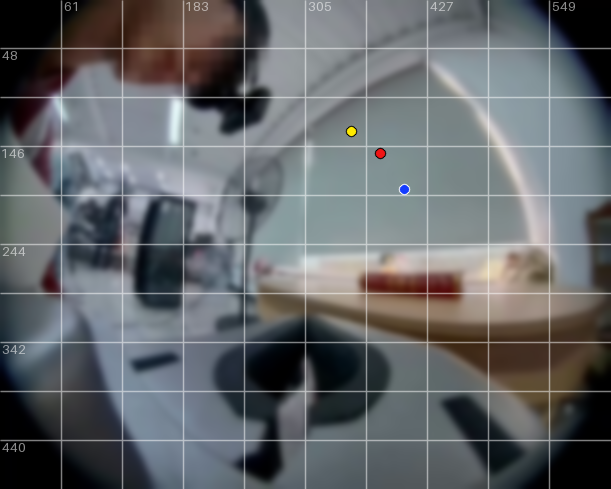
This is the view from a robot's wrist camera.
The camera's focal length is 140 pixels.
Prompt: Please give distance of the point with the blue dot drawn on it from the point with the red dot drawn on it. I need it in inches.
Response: 15.9 inches

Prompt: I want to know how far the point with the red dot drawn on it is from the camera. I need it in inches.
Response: 38.8 inches

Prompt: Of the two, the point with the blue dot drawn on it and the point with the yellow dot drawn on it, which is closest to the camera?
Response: the point with the blue dot drawn on it

